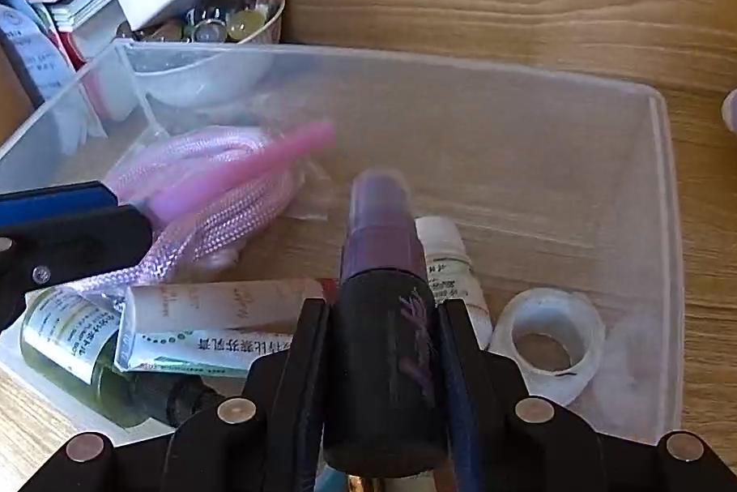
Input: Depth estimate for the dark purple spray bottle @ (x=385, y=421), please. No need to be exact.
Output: Approximately 9 cm
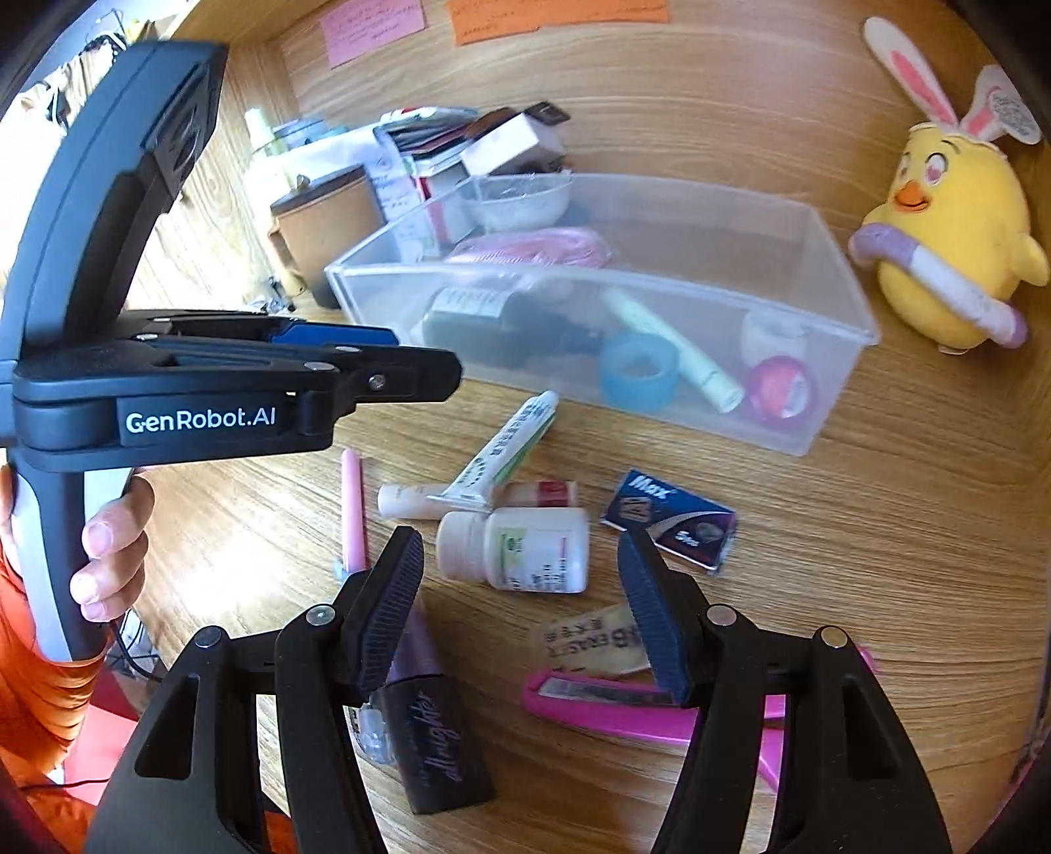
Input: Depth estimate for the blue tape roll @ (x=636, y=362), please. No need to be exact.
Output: Approximately 16 cm
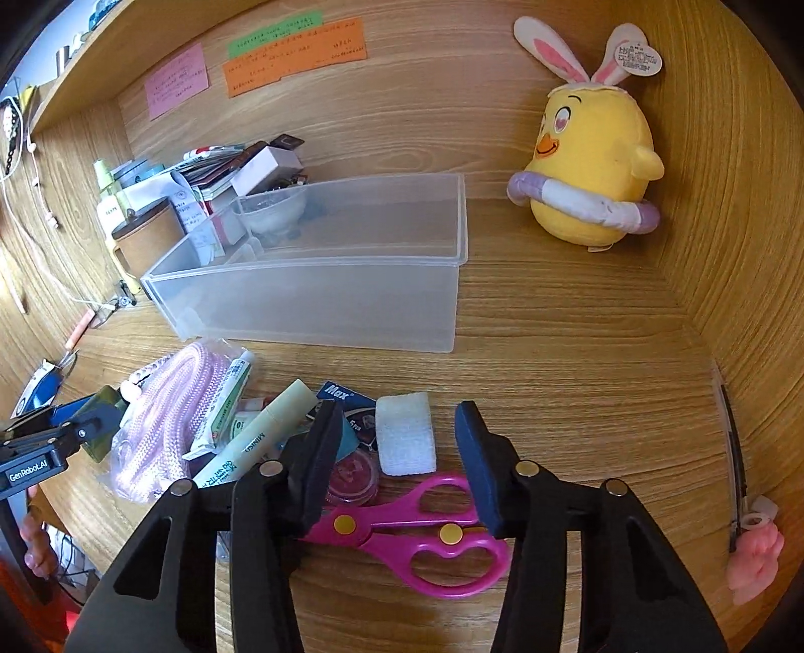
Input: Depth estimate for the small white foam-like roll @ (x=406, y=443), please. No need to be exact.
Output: Approximately 13 cm
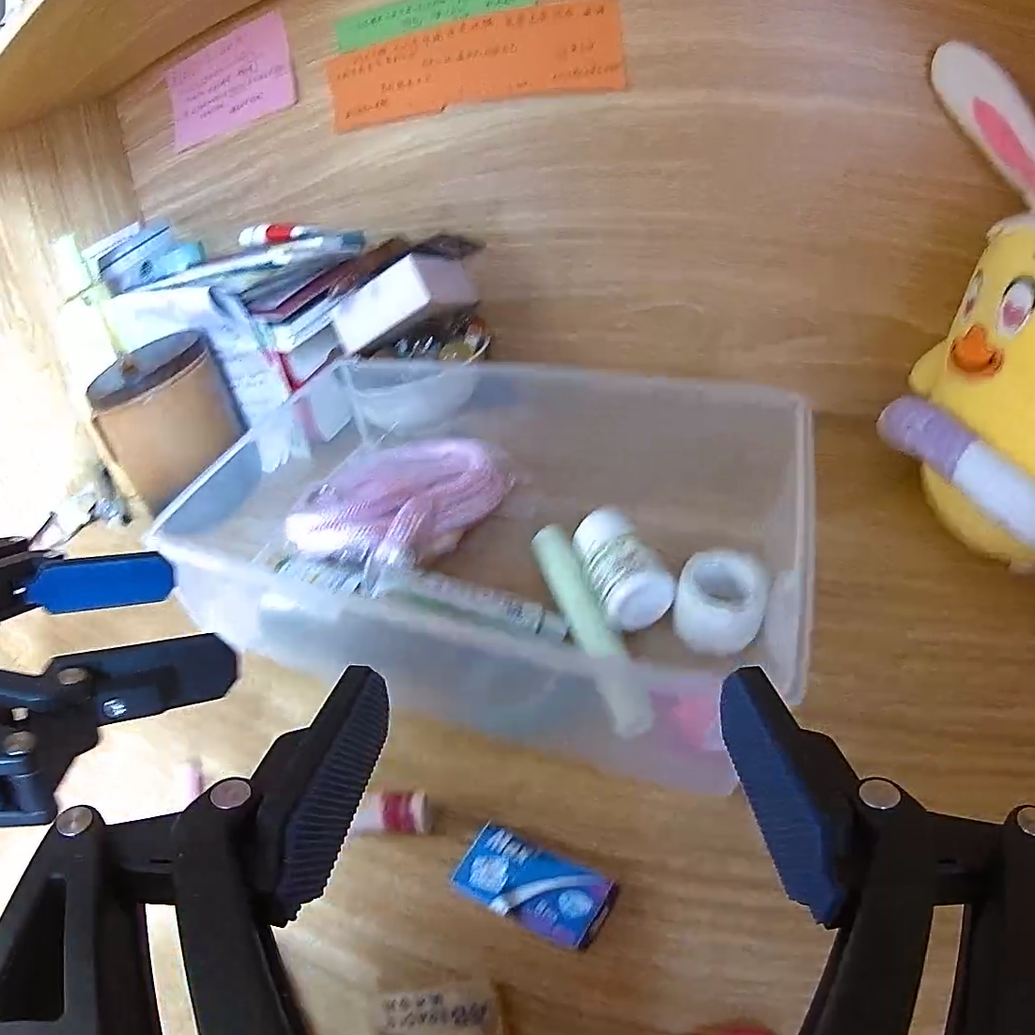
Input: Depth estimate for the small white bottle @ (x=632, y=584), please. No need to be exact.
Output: Approximately 23 cm
